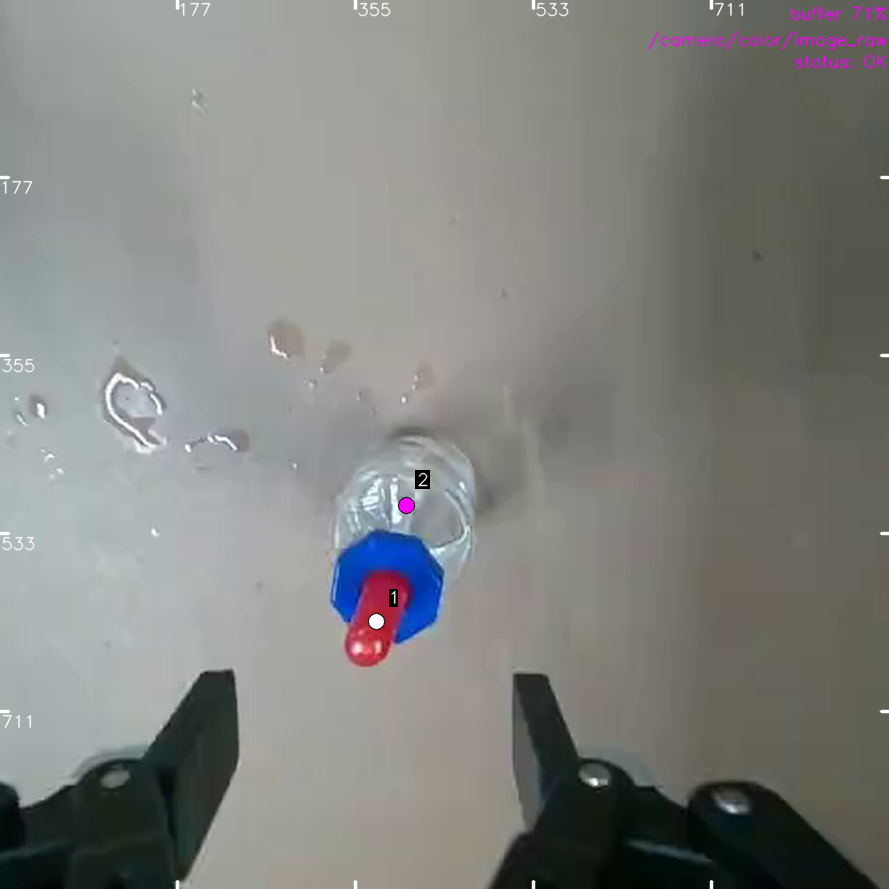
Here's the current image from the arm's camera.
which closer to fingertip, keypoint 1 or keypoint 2 keypoint 1
